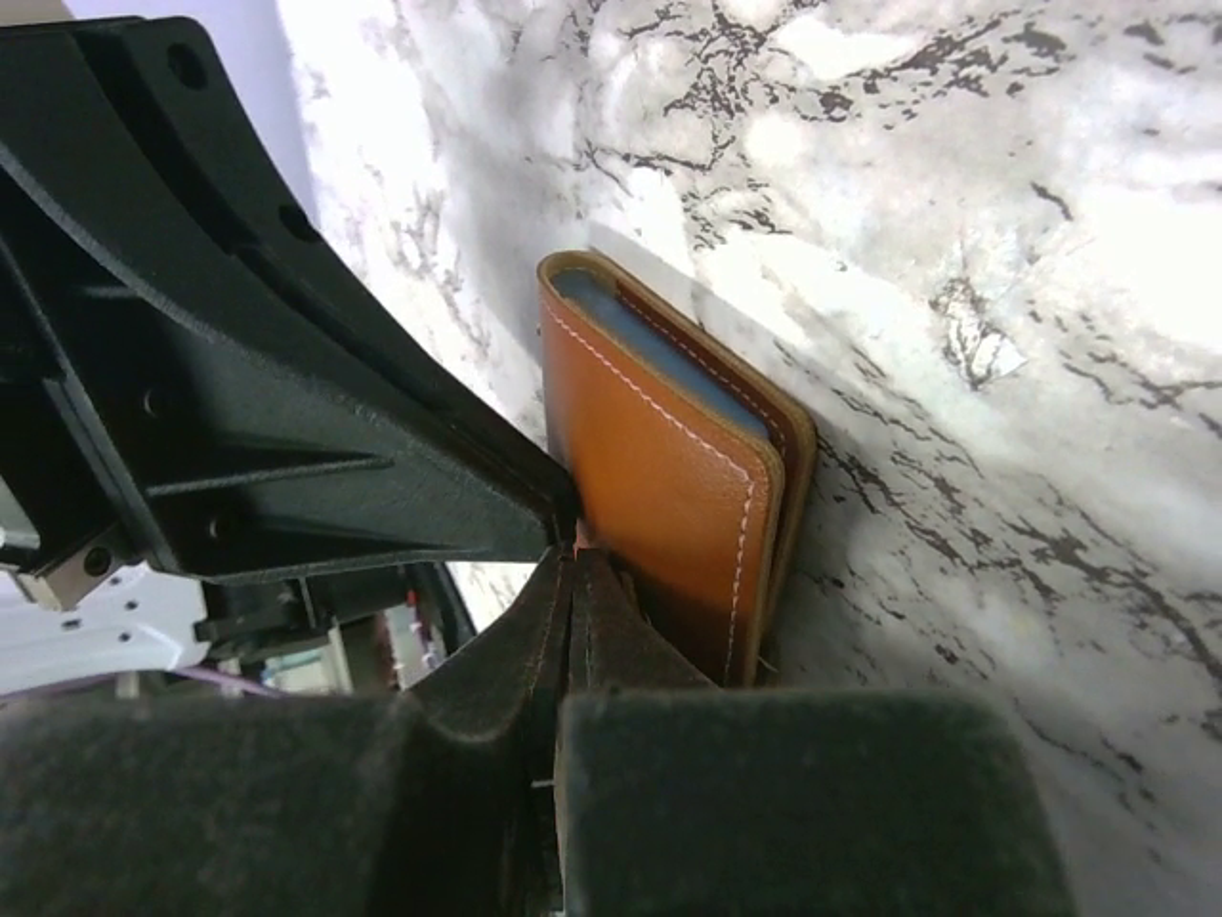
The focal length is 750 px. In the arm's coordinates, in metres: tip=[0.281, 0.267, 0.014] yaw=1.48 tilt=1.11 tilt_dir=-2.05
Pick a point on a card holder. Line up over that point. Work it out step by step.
Card holder: at (684, 449)
Going straight down, the gripper lands at: (626, 548)
Offset right in the image ≈ 0.036 m
Offset up in the image ≈ 0.043 m
Image right, in the arm's axes = (cos(yaw), sin(yaw)) = (cos(1.48), sin(1.48)) = (0.091, 0.996)
Image up, in the arm's axes = (-sin(yaw), cos(yaw)) = (-0.996, 0.091)
Move = offset right × image right + offset up × image up = 0.036 × (0.091, 0.996) + 0.043 × (-0.996, 0.091) = (-0.040, 0.040) m
Goal = tip + move = (0.281, 0.267) + (-0.040, 0.040) = (0.241, 0.307) m
Length of the move = √((-0.040)² + 0.040²) = 0.057 m
Already lined up (within 0.02 m)? 0.057 ≥ 0.02, so no
